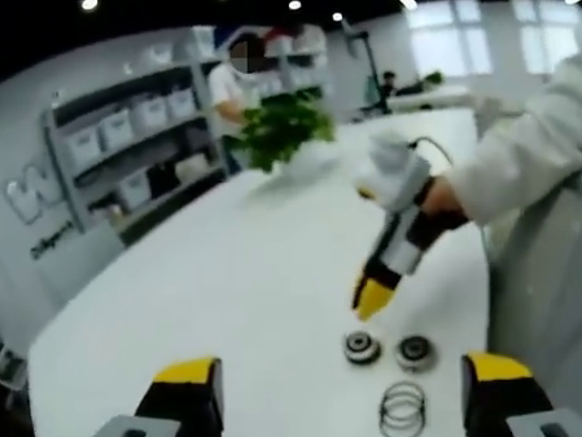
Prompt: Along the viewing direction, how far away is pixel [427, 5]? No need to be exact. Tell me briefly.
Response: Close to 342 cm.

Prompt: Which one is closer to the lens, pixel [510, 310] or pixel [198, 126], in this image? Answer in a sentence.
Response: That's pixel [510, 310].

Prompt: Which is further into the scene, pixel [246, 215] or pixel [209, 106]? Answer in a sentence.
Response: Pixel [209, 106] is more distant.

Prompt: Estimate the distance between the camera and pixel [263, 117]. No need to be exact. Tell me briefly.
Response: Roughly 90 cm.

